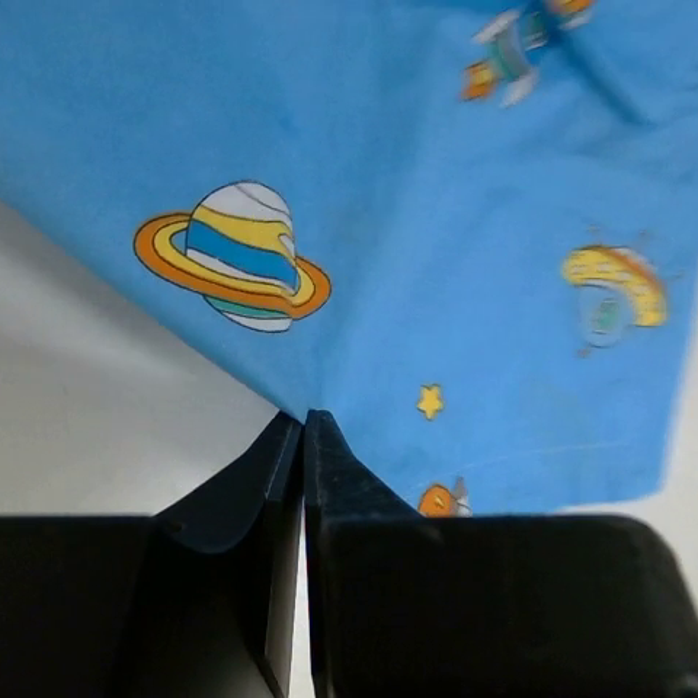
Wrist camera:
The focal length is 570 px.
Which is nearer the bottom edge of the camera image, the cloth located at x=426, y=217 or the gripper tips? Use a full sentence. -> The gripper tips are nearer the bottom of the camera image than the cloth located at x=426, y=217.
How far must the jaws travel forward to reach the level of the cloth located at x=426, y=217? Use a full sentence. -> The forward distance from the fingertips along the gripper's pointing direction to the cloth located at x=426, y=217 is 5.9cm.
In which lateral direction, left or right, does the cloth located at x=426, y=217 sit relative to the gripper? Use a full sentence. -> The cloth located at x=426, y=217 is positioned to the gripper's right.
